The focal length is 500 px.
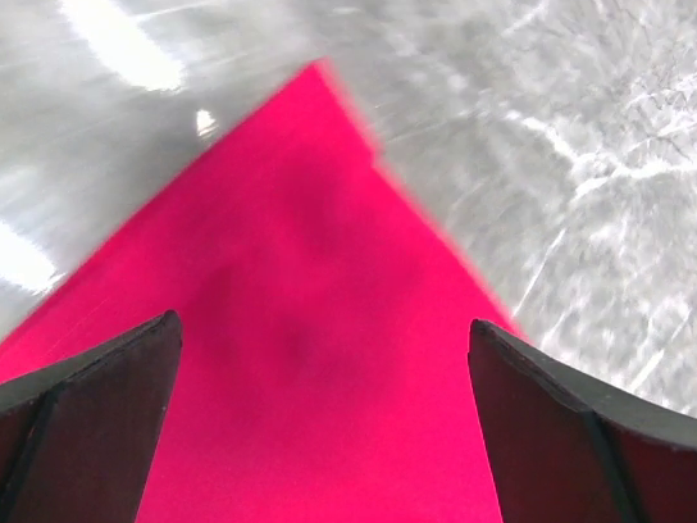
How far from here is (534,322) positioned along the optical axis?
0.285 meters

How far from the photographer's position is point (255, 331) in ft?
0.742

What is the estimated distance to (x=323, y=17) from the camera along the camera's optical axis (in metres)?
0.203

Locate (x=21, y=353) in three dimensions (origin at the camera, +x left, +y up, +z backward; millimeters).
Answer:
(130, -36, -195)

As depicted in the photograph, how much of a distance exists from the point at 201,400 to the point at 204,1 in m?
0.165

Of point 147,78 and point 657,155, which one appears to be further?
point 657,155

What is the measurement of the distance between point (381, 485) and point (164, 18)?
0.245m

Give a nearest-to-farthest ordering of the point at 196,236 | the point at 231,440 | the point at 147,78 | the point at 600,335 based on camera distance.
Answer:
the point at 147,78 < the point at 196,236 < the point at 231,440 < the point at 600,335

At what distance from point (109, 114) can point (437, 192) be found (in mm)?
145

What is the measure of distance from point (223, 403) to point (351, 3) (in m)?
0.182

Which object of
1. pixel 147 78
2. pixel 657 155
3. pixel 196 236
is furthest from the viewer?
pixel 657 155

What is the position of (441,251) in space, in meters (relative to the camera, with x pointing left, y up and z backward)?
(-0.046, 0.005, -0.251)

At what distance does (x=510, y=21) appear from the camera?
9.11 inches

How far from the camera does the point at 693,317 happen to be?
333 mm

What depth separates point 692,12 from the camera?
266mm

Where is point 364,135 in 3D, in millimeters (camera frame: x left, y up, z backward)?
(-7, 55, -222)

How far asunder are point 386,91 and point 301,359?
128 millimetres

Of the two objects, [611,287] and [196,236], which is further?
[611,287]

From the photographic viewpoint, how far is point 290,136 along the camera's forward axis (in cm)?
21.0

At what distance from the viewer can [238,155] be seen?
205 mm

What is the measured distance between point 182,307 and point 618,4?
25.4cm

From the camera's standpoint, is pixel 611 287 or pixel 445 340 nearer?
pixel 445 340

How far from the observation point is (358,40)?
0.689 feet
